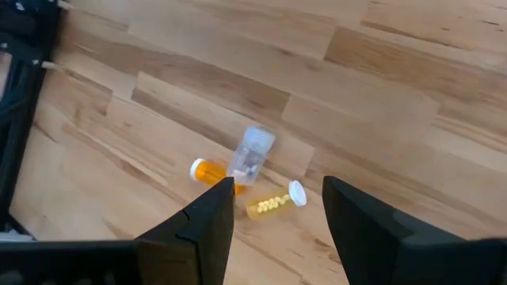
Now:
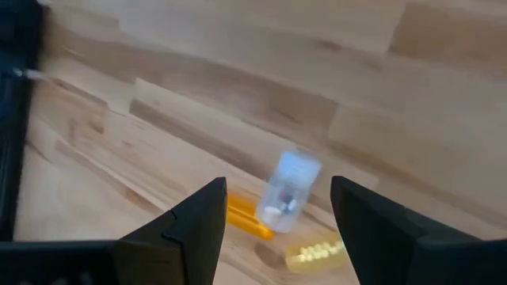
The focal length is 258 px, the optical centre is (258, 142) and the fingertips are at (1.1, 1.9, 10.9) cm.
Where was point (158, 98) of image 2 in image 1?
[155, 88]
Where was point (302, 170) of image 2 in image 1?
[261, 142]
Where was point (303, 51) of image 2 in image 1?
[266, 56]
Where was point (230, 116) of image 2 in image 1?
[211, 102]
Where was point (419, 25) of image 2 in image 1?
[344, 43]
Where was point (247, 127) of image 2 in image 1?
[223, 110]
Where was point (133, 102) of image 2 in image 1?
[135, 91]
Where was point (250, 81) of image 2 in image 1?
[228, 76]
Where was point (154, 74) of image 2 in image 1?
[154, 68]
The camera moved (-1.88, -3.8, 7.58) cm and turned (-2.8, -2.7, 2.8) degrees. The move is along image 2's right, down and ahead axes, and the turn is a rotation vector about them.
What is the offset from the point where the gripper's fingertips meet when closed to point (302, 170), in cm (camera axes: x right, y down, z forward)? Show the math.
In image 1: (261, 142)
Lens distortion: small
Without the rotation = (261, 142) rotated by (2.8, 2.7, -2.8) degrees = (273, 129)
Shift in y = 129 - 170 = -41 px
Pixels from centre = 129 - 142 = -13 px
Depth = (focal length · move down - pixels from centre · move ahead) / shift = (258 · (-3.8) - (-13) · 7.58) / (-41) = (-980.4 - (-98.54)) / (-41) = -881.86 / (-41) = 21.5 cm
Right of the camera = (x - centre x) · depth / focal length = (302 - 258) · 21.5 / 258 = 3.7 cm
Down from the camera = (y - centre y) · depth / focal length = (170 - 142) · 21.5 / 258 = 2.3 cm
Offset = (right, down, depth) - fingertips = (3.7, 2.3, 21.5) - (1.1, 1.9, 10.9) = (2.6, 0.4, 10.6) cm
Is that point where the fingertips would close? no
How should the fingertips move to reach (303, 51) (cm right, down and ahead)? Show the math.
In image 1: (266, 56)
Lens distortion: small
Without the rotation = (266, 56) rotated by (2.8, 2.7, -2.8) degrees = (274, 41)
Shift in x = 274 - 303 = -29 px
Pixels from centre = 274 - 258 = 16 px
Depth = (focal length · move right - pixels from centre · move ahead) / shift = (258 · (-1.88) - 16 · 7.58) / (-29) = (-485.04 - 121.28) / (-29) = -606.32 / (-29) = 20.9 cm
Right of the camera = (x - centre x) · depth / focal length = (303 - 258) · 20.9 / 258 = 3.6 cm
Down from the camera = (y - centre y) · depth / focal length = (51 - 142) · 20.9 / 258 = -7.4 cm
Offset = (right, down, depth) - fingertips = (3.6, -7.4, 20.9) - (1.1, 1.9, 10.9) = (2.5, -9.3, 10.0) cm
Is that point where the fingertips would close? no
